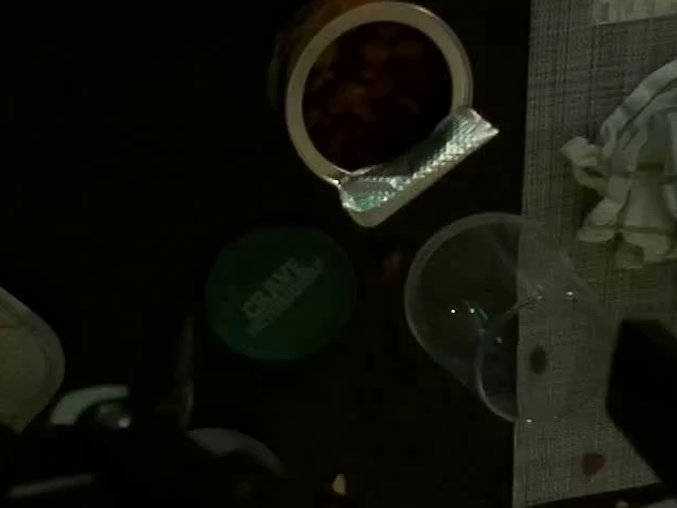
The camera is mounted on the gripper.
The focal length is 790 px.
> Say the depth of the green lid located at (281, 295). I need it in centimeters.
It's about 44.7 cm away.
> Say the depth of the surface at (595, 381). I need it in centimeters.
It's about 52.6 cm away.
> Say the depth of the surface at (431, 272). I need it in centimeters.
It's about 45.2 cm away.
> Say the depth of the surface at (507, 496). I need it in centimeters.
It's about 55.0 cm away.
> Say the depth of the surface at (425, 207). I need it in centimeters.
It's about 44.9 cm away.
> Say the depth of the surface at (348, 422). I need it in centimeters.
It's about 49.6 cm away.
